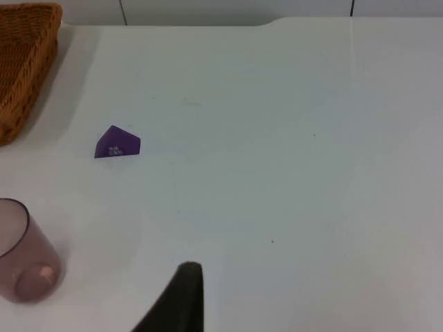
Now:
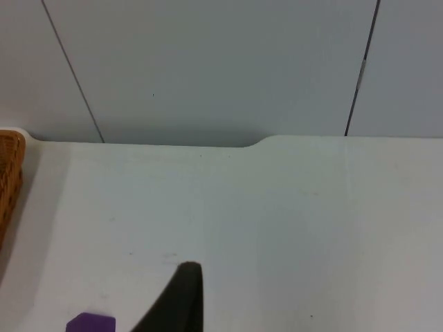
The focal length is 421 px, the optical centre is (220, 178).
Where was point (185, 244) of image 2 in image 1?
[202, 92]
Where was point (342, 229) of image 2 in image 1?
[345, 79]
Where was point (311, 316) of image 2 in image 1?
[314, 136]
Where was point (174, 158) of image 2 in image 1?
[193, 36]
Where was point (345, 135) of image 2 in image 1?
[351, 15]
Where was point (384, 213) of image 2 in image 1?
[384, 68]
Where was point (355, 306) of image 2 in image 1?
[354, 128]
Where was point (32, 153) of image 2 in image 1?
[66, 34]
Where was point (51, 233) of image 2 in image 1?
[83, 85]
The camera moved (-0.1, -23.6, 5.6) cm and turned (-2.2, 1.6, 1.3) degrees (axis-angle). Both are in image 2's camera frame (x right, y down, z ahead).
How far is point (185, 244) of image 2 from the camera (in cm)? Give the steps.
Same point in image 1: (202, 92)
Lens distortion: small
With the camera's turn undone = (202, 92) rotated by (2.2, -1.6, -1.3) degrees = (188, 75)
Parallax in y = 75 - 244 = -169 px
Pixels from centre = 75 - 178 = -103 px
Depth = (focal length * move down - pixels from centre * move ahead) / parallax = (421 * (-23.6) - (-103) * 5.6) / (-169) = (-9935.6 - (-576.8)) / (-169) = -9358.8 / (-169) = 55.4 cm
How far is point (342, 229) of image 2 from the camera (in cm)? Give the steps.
Same point in image 1: (345, 79)
Lens distortion: small
With the camera's turn undone = (345, 79) rotated by (2.2, -1.6, -1.3) degrees = (331, 60)
Parallax in y = 60 - 229 = -169 px
Pixels from centre = 60 - 178 = -118 px
Depth = (focal length * move down - pixels from centre * move ahead) / parallax = (421 * (-23.6) - (-118) * 5.6) / (-169) = (-9935.6 - (-660.8)) / (-169) = -9274.8 / (-169) = 54.9 cm
